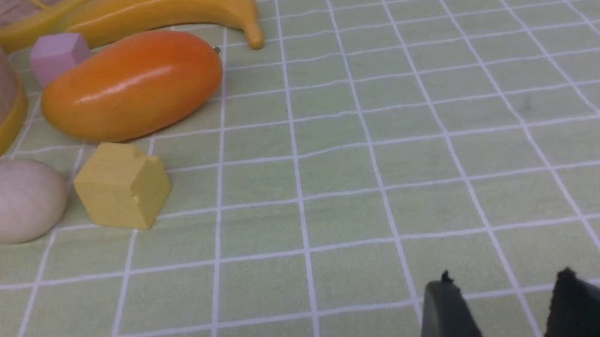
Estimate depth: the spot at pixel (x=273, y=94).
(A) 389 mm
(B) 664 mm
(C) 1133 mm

A

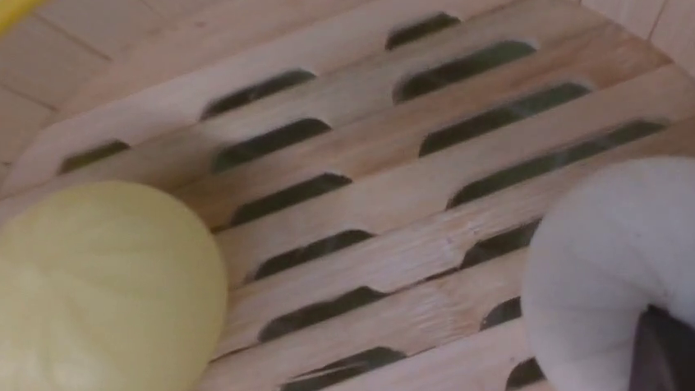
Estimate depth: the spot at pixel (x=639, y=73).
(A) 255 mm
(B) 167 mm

B

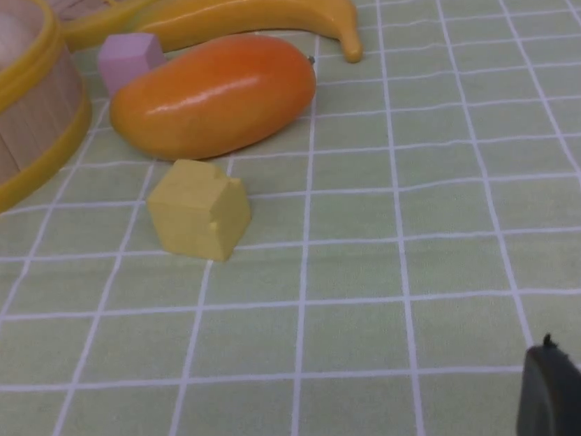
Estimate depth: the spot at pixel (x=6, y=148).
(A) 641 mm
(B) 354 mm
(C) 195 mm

B

